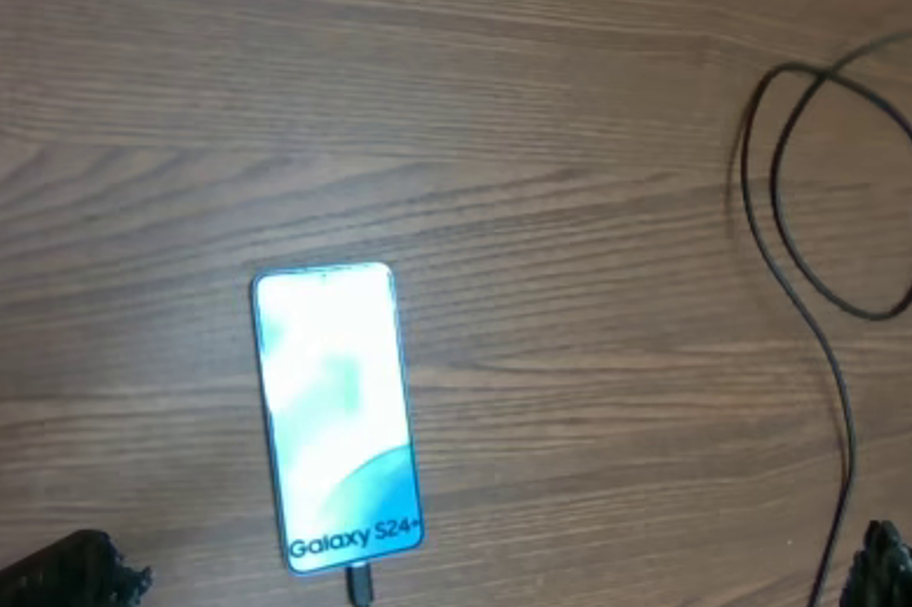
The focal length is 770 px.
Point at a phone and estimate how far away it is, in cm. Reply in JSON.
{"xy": [324, 305], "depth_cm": 40.9}
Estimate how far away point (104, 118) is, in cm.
38.1
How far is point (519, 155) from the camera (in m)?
0.476
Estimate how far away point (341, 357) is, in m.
0.410
